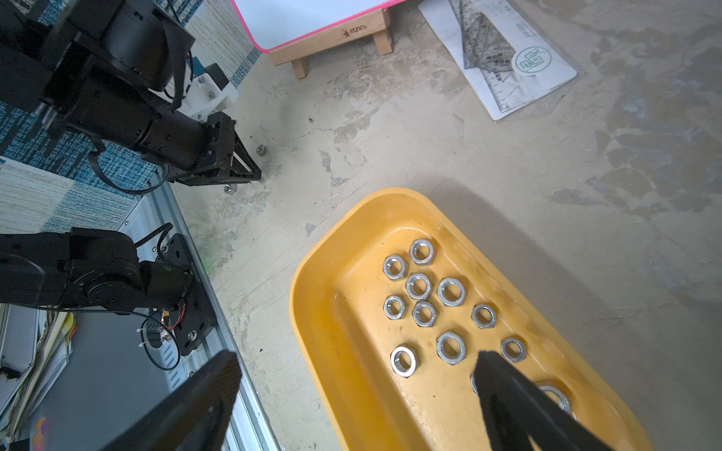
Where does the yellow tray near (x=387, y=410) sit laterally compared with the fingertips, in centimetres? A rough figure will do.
3 centimeters to the right
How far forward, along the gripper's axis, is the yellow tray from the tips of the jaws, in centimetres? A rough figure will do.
Approx. 8 centimeters
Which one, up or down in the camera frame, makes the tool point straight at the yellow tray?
Down
